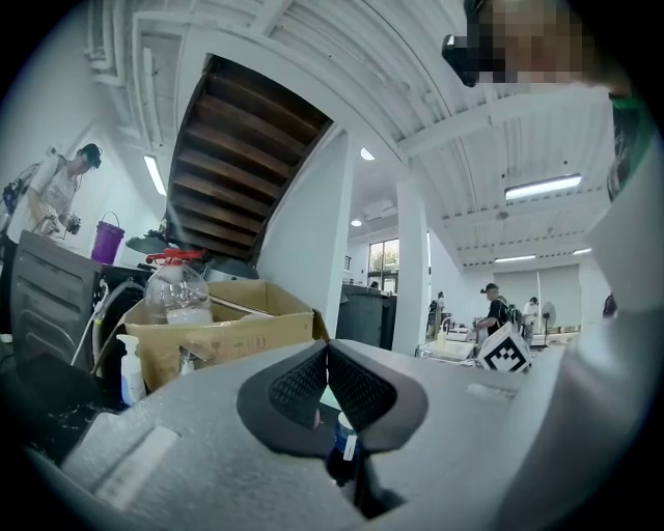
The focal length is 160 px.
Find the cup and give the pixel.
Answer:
(341, 432)

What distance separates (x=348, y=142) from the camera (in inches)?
46.20

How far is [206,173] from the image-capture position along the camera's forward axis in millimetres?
1294

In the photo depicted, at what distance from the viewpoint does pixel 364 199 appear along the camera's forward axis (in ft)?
16.804

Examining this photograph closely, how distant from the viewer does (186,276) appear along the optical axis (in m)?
0.456

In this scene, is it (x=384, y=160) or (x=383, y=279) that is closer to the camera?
(x=384, y=160)

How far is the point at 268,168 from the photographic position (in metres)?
1.438

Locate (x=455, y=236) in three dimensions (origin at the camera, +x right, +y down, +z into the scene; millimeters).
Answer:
(3083, -640, 3183)

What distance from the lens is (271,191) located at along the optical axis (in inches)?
64.86

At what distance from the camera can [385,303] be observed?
159.9 cm

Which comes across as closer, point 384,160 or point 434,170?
point 384,160

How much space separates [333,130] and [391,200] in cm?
403.1

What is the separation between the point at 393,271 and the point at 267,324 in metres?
5.870

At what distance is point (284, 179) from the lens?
161.9cm

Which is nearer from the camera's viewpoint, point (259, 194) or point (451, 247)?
point (259, 194)

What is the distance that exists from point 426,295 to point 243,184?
218.6cm

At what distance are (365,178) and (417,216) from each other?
332.8cm

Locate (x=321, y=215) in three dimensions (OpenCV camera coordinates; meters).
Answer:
(-0.062, -0.371, 1.176)
